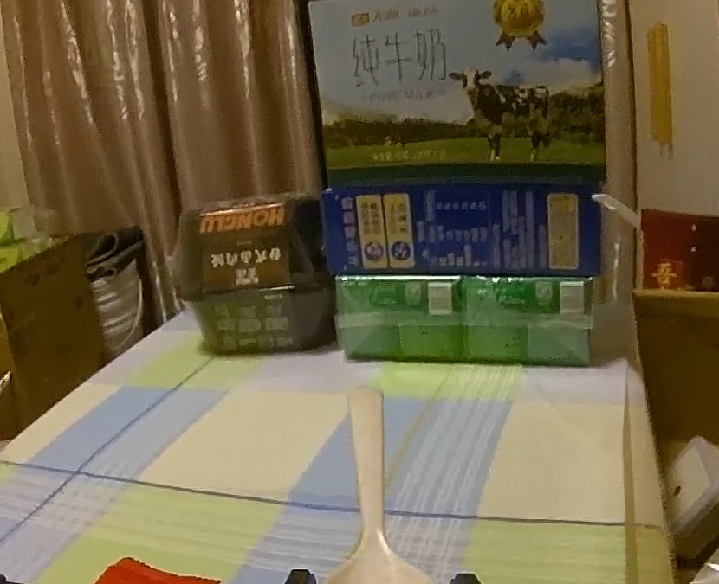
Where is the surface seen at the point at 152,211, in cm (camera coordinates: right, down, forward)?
(-59.6, -25.1, 181.8)

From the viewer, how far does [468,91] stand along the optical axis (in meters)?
0.59

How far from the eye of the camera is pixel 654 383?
471mm

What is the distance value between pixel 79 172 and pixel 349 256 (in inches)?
62.21

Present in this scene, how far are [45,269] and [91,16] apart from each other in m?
0.88

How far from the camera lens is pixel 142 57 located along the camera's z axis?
170.3cm

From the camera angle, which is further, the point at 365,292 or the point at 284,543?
the point at 365,292

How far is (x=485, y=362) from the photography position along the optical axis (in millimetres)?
670

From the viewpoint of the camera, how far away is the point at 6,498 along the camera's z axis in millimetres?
516

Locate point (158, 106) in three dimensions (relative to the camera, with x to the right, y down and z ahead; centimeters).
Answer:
(-56.8, -55.1, 175.6)

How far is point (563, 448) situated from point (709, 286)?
8.50 inches

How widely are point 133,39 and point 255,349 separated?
1336mm

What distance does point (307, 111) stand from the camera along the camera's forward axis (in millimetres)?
1652

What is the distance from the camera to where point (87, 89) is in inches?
72.23

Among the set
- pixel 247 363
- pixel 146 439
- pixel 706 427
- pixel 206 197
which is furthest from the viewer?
pixel 206 197

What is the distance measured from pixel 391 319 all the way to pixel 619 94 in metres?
1.09

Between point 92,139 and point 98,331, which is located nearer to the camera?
point 98,331

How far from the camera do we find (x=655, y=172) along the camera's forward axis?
1224 millimetres

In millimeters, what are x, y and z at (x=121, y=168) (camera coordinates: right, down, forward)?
(-714, -401, 1868)

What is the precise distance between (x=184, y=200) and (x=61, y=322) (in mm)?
535

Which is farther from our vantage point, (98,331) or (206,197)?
(206,197)

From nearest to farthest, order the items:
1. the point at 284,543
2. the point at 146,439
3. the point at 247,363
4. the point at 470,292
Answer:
the point at 284,543, the point at 146,439, the point at 470,292, the point at 247,363

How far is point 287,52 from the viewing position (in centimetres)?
163.5
